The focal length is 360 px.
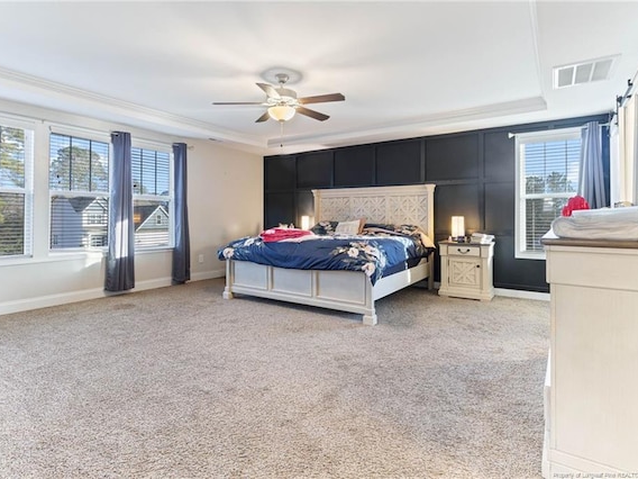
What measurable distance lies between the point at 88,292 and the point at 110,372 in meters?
2.85

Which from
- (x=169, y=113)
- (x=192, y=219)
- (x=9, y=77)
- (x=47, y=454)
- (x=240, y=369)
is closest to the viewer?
(x=47, y=454)

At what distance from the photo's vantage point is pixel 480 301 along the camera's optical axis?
4.79m

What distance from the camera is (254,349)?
9.95ft

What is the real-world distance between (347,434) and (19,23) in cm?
362

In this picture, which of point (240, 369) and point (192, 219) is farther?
point (192, 219)

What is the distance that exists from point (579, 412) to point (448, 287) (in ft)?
12.3

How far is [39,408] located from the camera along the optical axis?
206 centimetres

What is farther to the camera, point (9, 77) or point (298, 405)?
point (9, 77)

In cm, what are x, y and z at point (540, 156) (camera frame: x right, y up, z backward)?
(303, 113, -499)

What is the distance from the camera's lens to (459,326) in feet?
12.1

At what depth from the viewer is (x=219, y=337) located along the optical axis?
3.32 m

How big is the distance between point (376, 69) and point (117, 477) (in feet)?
11.7

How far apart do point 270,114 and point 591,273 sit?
3.12 meters

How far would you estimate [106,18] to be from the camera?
261 centimetres

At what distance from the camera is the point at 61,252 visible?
183 inches

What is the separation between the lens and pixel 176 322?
3.82m

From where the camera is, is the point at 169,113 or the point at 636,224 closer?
the point at 636,224

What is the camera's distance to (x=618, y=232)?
1.40m

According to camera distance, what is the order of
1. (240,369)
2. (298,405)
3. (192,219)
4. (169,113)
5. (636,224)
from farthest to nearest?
(192,219)
(169,113)
(240,369)
(298,405)
(636,224)

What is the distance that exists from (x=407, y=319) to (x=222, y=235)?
4054 millimetres

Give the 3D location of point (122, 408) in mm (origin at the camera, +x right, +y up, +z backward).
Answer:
(-1130, -974, -2068)

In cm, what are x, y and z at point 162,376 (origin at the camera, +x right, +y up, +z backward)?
(-109, -95, -251)
